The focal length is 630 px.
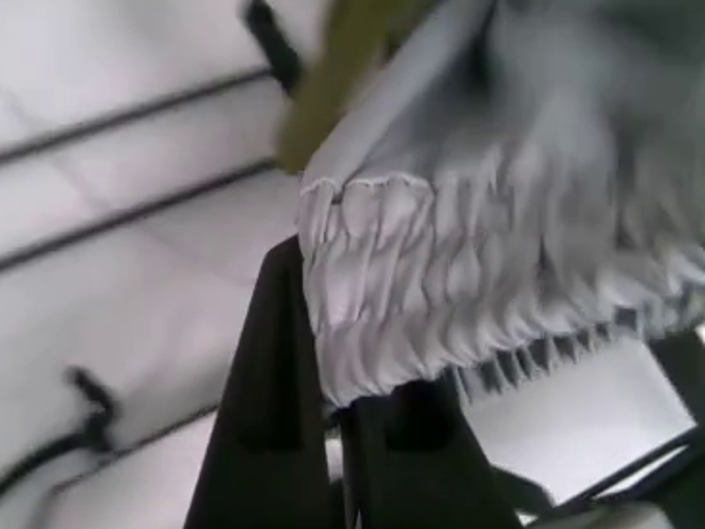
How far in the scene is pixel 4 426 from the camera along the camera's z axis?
0.697m

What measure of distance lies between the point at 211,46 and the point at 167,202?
0.276 meters

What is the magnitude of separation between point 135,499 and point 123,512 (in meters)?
0.020

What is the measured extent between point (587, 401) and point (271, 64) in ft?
2.287

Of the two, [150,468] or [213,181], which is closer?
[150,468]

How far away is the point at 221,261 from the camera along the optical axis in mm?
851

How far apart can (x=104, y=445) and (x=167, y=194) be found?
1.144 feet

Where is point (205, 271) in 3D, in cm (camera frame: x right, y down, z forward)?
(-20.2, 0.9, 83.9)

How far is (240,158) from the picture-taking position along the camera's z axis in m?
0.909

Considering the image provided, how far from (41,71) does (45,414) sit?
0.495 meters

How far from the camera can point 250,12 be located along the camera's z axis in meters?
0.984

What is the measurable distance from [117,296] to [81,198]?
0.490ft

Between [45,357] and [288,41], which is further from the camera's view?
[288,41]

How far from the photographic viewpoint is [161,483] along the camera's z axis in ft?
2.419

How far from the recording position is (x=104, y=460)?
2.375ft

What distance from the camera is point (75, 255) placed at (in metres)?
0.788

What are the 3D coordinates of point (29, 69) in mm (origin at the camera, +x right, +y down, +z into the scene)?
(-470, -285, 854)

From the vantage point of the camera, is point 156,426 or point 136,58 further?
point 136,58

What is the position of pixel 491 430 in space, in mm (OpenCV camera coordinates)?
(191, 233, 907)

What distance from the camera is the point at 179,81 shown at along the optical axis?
0.919 metres

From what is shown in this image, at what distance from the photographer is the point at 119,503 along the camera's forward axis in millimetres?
713
